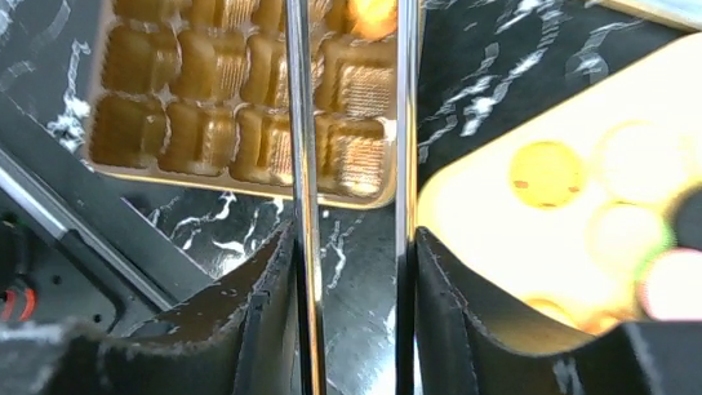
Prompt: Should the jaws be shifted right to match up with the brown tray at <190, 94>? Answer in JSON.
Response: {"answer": false}

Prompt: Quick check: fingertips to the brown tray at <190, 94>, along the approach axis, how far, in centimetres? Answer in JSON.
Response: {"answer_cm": 15.4}

